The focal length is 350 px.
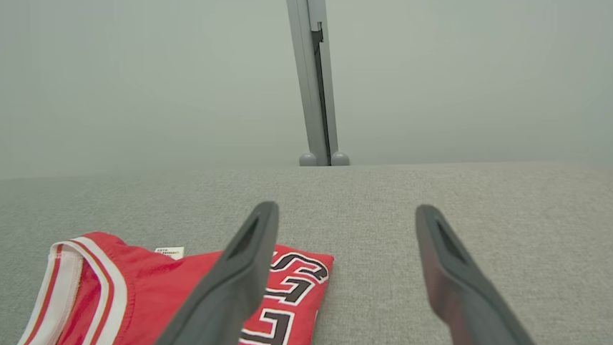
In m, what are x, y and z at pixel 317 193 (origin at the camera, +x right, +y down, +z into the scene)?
(0.013, 0.023, 0.396)

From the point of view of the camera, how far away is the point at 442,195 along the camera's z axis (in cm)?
36.1

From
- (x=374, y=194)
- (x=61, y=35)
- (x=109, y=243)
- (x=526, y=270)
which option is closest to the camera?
(x=526, y=270)

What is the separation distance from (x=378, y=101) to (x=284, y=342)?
0.563 meters

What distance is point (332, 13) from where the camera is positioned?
0.627 metres

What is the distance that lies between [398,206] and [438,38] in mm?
393

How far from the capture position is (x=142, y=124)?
824 mm

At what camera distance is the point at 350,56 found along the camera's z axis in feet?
2.146

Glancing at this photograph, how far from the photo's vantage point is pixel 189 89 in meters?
0.756

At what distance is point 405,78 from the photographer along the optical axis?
2.127ft

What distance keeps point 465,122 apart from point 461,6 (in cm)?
20.5

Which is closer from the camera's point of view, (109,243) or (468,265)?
(468,265)

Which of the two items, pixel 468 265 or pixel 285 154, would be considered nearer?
pixel 468 265

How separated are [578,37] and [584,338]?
0.556m

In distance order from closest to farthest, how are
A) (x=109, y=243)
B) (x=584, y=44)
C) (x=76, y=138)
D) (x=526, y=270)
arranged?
(x=526, y=270)
(x=109, y=243)
(x=584, y=44)
(x=76, y=138)

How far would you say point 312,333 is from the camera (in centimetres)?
22.0

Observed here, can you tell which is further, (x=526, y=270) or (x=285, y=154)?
(x=285, y=154)

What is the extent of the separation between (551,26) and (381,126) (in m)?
0.337

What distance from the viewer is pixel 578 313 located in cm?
21.5

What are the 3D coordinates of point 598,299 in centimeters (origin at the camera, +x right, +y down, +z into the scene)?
(21.2, 9.2, 22.3)

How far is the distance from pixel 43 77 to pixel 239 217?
0.711 metres

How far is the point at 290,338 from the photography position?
19.5cm

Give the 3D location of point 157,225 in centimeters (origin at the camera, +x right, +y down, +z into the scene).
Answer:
(-15.1, 5.5, 37.7)
